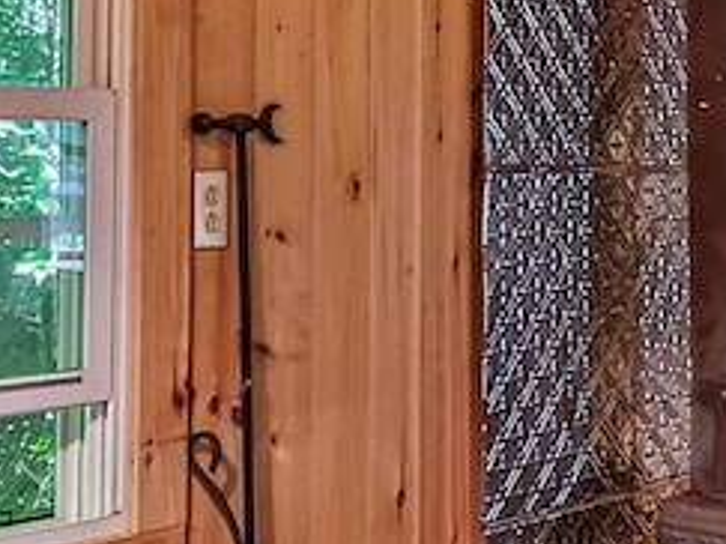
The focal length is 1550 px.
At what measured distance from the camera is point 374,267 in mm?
2732

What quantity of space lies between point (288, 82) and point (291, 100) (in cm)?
3

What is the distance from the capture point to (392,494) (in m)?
2.78

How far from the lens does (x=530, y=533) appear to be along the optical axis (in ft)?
9.87

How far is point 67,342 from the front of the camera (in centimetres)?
241

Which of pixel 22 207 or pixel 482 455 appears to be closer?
pixel 22 207

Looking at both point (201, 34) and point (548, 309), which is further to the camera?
point (548, 309)

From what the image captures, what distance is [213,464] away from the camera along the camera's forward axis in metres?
2.51

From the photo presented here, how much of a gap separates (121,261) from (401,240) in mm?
571

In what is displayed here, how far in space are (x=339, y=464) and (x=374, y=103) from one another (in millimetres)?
622

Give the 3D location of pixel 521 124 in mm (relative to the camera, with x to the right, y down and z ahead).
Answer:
(300, -281, 2939)

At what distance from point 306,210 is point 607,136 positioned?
2.61 feet

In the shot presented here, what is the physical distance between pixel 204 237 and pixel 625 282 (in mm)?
1037

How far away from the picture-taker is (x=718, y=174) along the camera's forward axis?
2793mm

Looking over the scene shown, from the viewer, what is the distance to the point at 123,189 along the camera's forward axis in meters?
2.39

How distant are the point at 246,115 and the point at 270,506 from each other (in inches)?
24.9

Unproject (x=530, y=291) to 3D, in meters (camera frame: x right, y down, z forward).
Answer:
(0.32, 0.04, 2.97)

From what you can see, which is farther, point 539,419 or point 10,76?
point 539,419

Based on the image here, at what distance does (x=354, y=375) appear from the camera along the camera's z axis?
2.71 metres

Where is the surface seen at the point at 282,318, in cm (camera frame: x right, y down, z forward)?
(-13, 7, 260)

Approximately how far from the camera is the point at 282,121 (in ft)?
8.47
